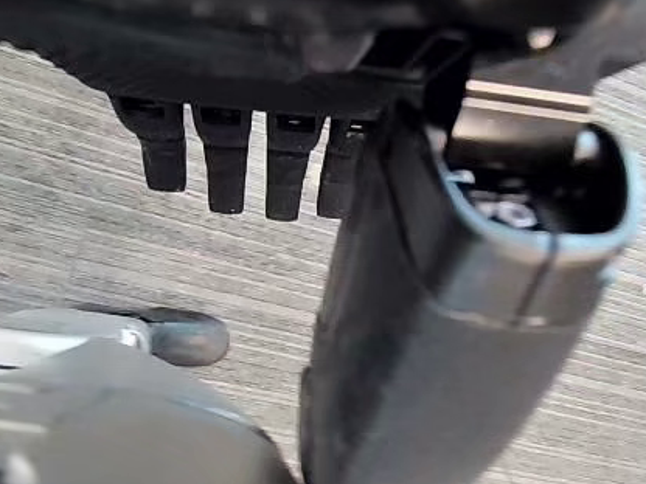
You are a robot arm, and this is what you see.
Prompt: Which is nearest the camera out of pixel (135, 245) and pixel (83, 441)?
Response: Pixel (83, 441) sits closer.

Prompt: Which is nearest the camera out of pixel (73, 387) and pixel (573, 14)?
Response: Pixel (573, 14) sits closer.

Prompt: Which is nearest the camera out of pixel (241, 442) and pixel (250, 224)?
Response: Pixel (241, 442) sits closer.

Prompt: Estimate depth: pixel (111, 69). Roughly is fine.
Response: Approximately 7cm.

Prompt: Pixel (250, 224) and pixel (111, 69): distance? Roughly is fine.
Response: Roughly 57cm in a straight line.

